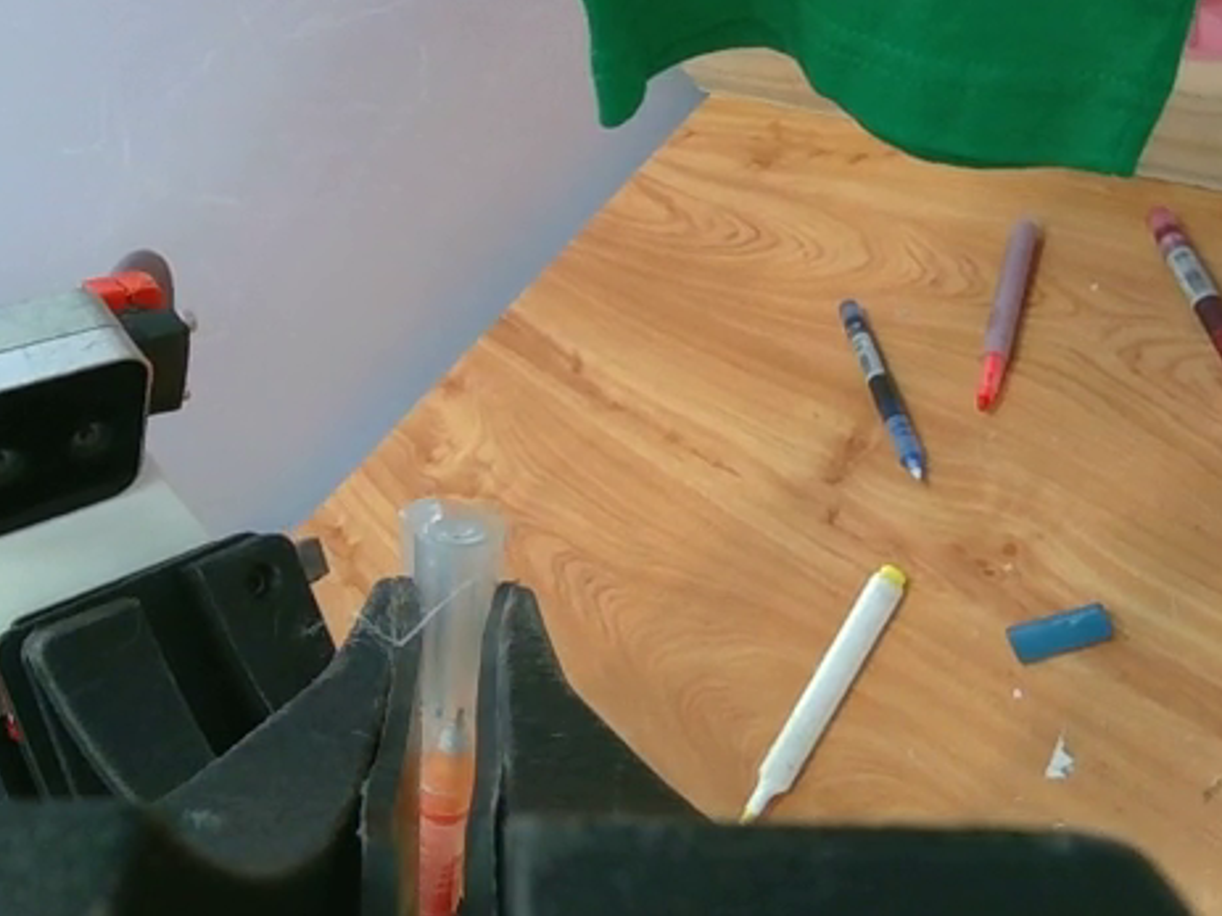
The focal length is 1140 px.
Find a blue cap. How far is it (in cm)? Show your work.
Position in the image: (1075, 629)
Edges: (1013, 646), (1109, 618)
Size in pixels = sqrt((1109 - 1013)^2 + (646 - 618)^2) = 100 px
Physical size ≈ 3.1 cm
Depth = focal length * physical size / size in pixels = 1140 * 3.1 / 100 = 35.3 cm
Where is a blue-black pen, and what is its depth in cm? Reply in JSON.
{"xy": [851, 307], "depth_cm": 53.2}
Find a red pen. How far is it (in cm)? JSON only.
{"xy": [1199, 291], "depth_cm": 41.6}
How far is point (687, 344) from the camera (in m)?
0.606
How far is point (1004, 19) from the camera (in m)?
0.239
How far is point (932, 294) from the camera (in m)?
0.512
